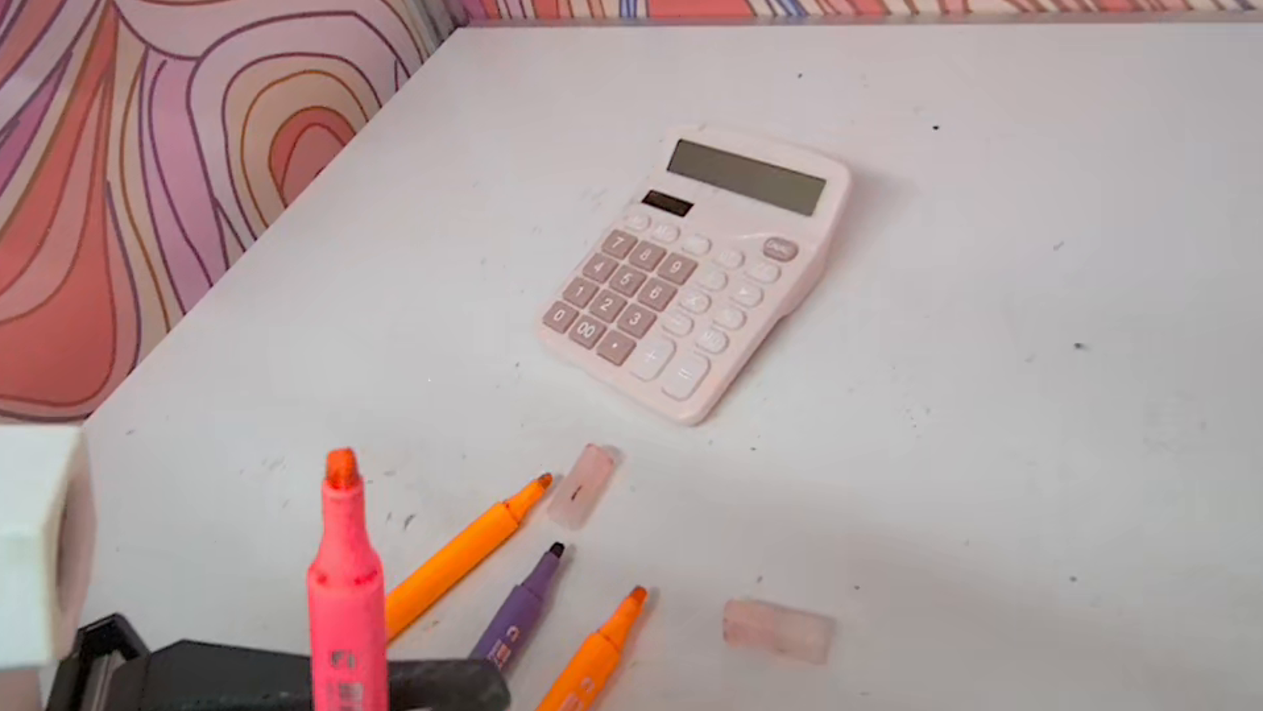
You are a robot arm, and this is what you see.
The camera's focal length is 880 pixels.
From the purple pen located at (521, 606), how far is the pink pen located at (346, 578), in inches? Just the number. 8.5
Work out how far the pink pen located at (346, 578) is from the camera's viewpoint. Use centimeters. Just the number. 17.0
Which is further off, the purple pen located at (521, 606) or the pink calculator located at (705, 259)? pink calculator
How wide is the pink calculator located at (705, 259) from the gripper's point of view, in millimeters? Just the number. 148
